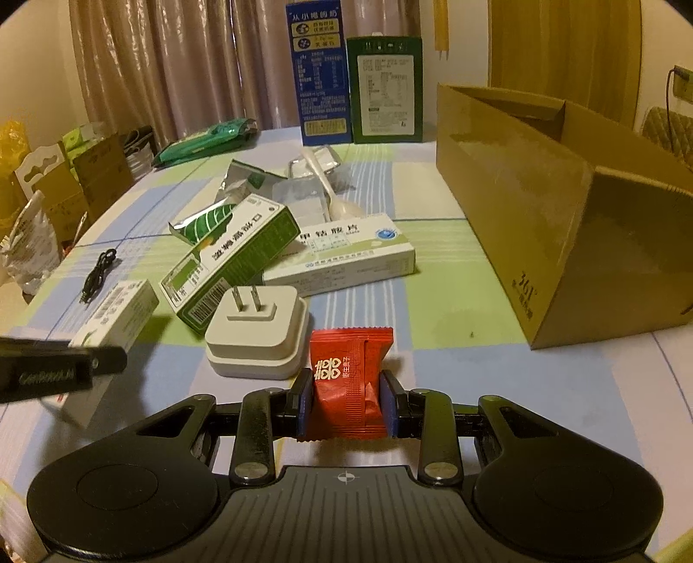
Prompt: Taking the green packet at (229, 135) as the reference point, is the red candy packet at (345, 356) to the right or to the left in the picture? Return JSON.
Response: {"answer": "right"}

Prompt: Hey, can you tell me whether the cardboard box at (338, 255) is closer to the camera or farther from it than the green packet at (229, 135)? Return JSON.
Response: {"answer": "closer"}

Prompt: Which is it in the photo: is the green packet at (229, 135) to the left or to the right of the cardboard box at (338, 255)? Return JSON.
Response: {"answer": "left"}

Prompt: Does sliding the red candy packet at (345, 356) across to the green packet at (229, 135) bring it closer to the camera or take it farther from the camera? Return JSON.
Response: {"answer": "farther"}

Prompt: Looking at the green packet at (229, 135), would the white plug adapter have to come closer to the camera or go farther from it to end up there? Return JSON.
Response: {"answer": "farther"}

Prompt: Ignoring left and right, is the green packet at (229, 135) up or down from the red candy packet at (345, 356) in the picture? Return JSON.
Response: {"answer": "up"}

